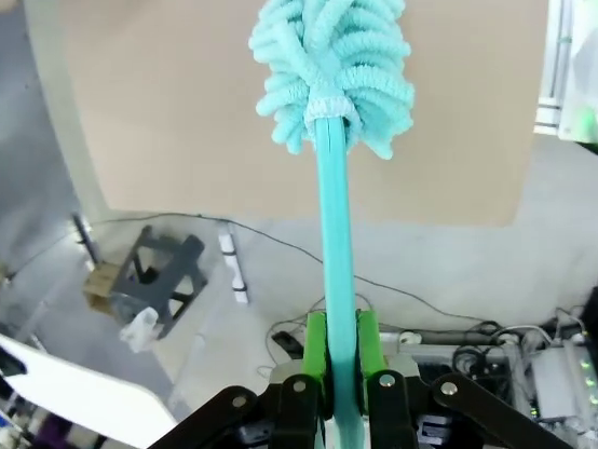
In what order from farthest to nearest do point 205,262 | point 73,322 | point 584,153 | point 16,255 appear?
point 73,322
point 16,255
point 205,262
point 584,153

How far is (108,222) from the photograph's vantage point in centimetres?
187.3

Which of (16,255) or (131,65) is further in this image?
(16,255)

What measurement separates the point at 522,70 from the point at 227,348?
7.229 ft

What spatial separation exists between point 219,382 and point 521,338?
1929 mm

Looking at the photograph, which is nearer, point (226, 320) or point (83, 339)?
point (226, 320)

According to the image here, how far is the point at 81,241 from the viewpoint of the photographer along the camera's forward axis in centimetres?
199.5

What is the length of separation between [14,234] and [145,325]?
4.983 feet

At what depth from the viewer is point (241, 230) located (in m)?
1.692

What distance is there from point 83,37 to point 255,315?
1736mm

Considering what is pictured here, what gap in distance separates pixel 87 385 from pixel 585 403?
6.539ft

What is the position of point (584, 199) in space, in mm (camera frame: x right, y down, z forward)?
(1113, -99, 1248)

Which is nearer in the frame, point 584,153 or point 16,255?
point 584,153

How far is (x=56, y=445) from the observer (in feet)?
11.742

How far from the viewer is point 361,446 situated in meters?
0.114

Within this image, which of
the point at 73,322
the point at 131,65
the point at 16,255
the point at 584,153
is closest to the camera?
the point at 131,65

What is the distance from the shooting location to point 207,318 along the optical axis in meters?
1.566

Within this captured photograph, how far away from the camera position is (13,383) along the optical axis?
1456 mm

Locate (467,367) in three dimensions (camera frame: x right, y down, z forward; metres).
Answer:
(0.777, 0.667, 1.623)

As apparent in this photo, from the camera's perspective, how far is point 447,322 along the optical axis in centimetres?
175.0

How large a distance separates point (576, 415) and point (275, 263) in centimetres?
158.2

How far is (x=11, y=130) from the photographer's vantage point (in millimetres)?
1657

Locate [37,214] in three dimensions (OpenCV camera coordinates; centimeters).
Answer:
(-156.0, -5.9, 197.5)
